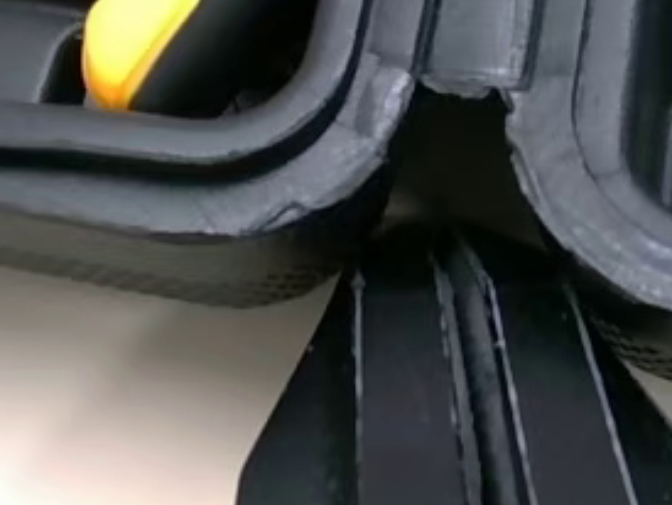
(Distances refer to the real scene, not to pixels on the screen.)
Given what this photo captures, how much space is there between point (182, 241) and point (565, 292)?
1.11 inches

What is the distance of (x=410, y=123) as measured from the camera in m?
0.074

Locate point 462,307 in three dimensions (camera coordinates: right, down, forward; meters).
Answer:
(0.009, 0.004, 0.070)

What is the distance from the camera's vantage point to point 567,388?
0.207 feet

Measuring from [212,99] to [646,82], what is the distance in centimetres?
3.7

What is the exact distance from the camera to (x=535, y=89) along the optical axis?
7.1 centimetres

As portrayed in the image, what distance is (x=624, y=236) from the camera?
0.065 meters

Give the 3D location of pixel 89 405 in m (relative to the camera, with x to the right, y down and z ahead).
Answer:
(-0.027, 0.017, 0.107)

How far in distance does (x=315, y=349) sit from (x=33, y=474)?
0.051 meters

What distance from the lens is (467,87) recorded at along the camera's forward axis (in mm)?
72

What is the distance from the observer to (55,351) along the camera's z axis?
0.359 feet

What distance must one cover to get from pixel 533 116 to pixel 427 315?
0.054 ft

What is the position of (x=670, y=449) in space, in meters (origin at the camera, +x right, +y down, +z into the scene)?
(0.021, 0.013, 0.061)

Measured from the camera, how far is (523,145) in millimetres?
70

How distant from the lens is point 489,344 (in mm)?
67

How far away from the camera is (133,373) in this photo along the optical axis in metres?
0.107
